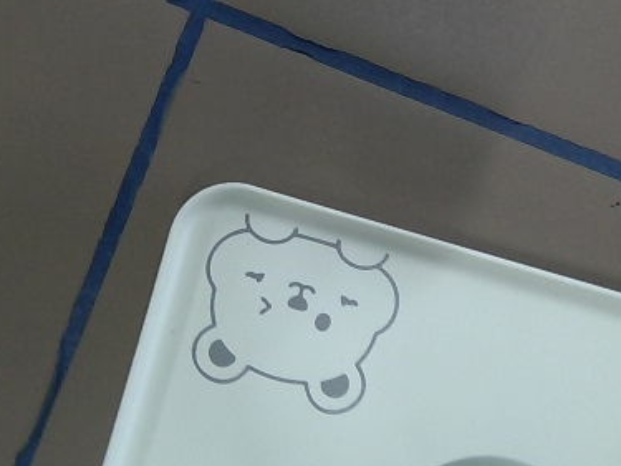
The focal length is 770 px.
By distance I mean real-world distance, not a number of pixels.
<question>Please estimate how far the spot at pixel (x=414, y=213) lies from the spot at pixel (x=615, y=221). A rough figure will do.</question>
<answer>Just about 11cm.</answer>
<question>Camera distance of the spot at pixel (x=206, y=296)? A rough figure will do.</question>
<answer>Around 40cm.</answer>
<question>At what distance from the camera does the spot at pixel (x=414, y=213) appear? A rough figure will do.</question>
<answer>41cm.</answer>
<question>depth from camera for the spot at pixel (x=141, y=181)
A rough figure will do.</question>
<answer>I'd estimate 40cm.</answer>
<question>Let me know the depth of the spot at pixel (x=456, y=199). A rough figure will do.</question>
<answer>The camera is 41cm from the spot at pixel (x=456, y=199).</answer>
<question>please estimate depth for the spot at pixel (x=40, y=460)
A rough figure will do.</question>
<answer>Maybe 40cm.</answer>
